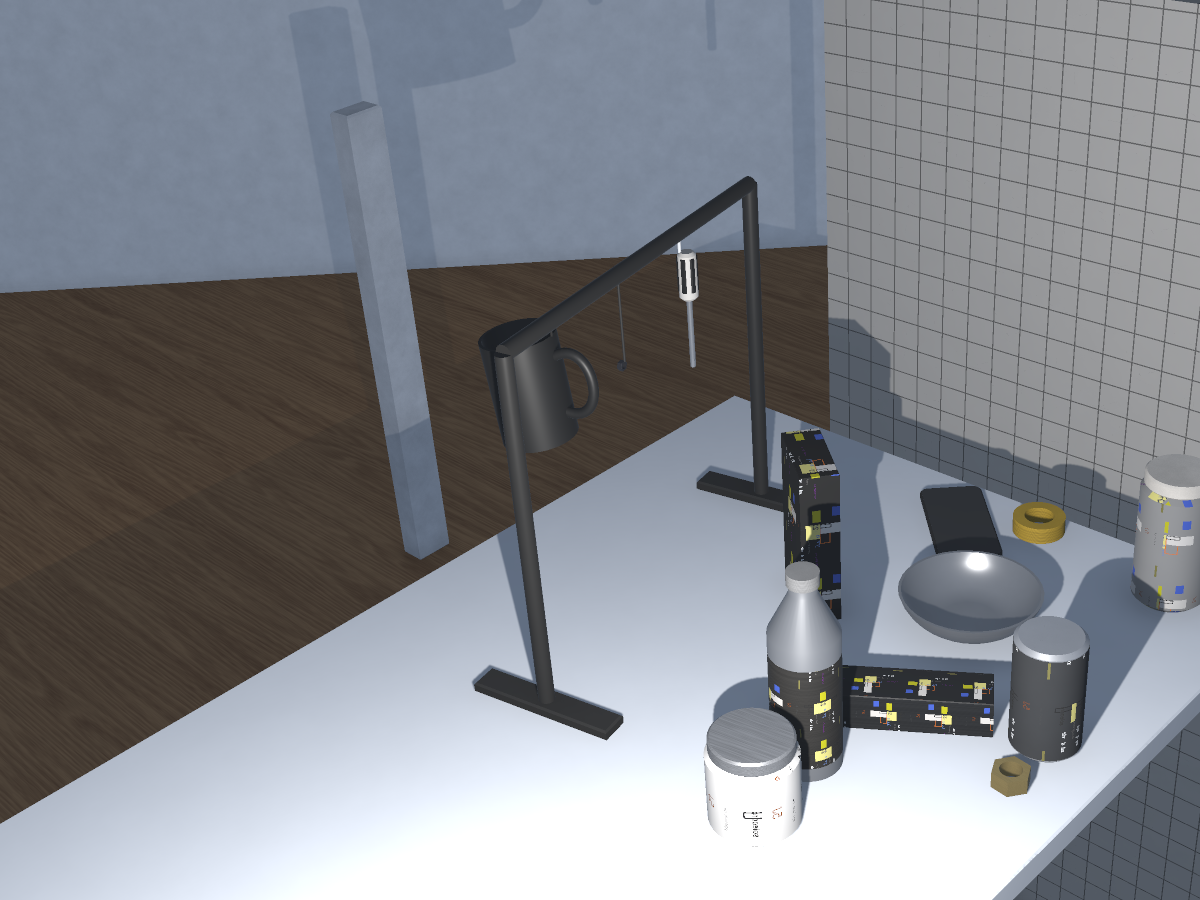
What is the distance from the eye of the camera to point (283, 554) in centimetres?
349.2

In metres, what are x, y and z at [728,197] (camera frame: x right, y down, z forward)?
(0.132, -0.259, 1.670)

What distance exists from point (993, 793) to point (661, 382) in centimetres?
262.8

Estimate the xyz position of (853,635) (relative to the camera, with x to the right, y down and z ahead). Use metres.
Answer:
(0.260, 0.190, 1.669)

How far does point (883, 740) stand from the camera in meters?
1.526

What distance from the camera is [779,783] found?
1.383 meters

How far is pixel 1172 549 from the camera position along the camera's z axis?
1.615 metres

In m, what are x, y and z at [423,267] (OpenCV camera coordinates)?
(-0.518, -0.535, 4.773)

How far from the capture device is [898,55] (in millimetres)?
1988

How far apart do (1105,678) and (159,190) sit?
370.5 cm

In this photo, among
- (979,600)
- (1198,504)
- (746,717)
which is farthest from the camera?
(979,600)

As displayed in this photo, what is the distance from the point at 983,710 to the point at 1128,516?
0.623 meters

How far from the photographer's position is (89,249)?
15.734 feet

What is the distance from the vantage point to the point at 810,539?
164.1cm

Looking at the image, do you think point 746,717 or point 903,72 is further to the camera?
point 903,72

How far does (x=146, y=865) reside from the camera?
146.4 cm

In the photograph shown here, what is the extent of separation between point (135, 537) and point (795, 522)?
2.301 m

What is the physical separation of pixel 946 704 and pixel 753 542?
38.1 centimetres

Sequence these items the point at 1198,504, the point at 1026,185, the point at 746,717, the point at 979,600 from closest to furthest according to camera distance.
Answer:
the point at 746,717 → the point at 1198,504 → the point at 979,600 → the point at 1026,185

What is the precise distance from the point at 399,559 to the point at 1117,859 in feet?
5.462

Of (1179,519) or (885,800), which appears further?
(1179,519)

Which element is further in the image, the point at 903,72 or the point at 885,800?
the point at 903,72

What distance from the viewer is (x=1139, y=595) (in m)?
1.667
